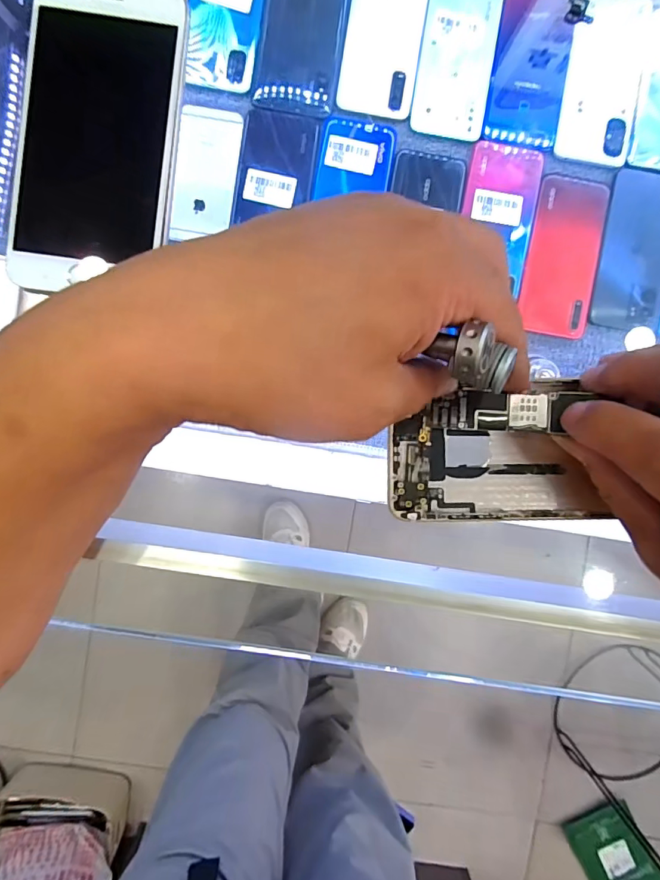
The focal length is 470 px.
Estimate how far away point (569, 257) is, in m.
0.488
